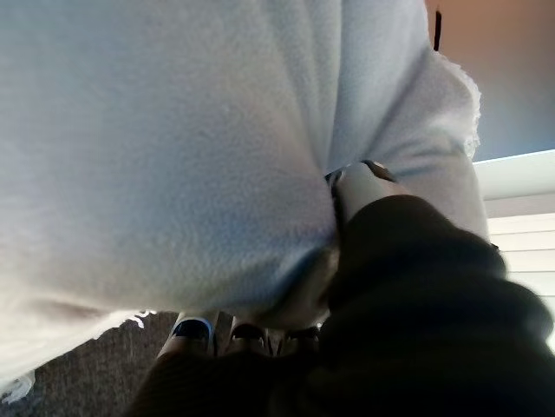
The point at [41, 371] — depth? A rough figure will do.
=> 27 centimeters
